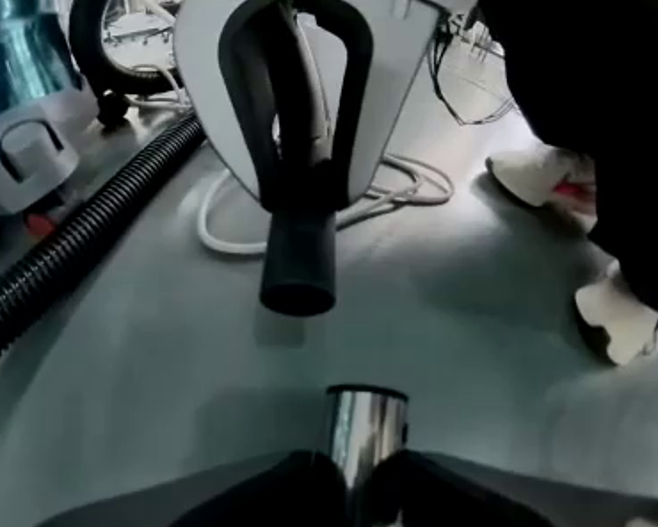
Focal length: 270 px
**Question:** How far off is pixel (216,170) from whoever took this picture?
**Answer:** It's 0.270 metres away.

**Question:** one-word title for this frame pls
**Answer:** Vacuum

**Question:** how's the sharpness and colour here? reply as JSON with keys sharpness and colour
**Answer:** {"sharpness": "soft", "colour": "muted, greenish-grey"}

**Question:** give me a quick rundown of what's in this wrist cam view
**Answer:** A shiny metal tube is held at the bottom between dark gripper fingers, with a black tube end on a looped handle facing it from above. A ribbed black hose, white cables and a partly see-through container sit around a grey floor. Someone in dark trousers and light shoes is standing on the right.

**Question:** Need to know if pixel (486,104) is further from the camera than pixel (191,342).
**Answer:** Yep.

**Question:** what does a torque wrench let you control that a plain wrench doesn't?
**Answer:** How tight the fastener gets

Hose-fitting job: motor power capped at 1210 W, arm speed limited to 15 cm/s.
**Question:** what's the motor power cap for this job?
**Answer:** Motor power is capped at 1210 W.

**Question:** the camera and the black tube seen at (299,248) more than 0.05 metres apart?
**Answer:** Yep.

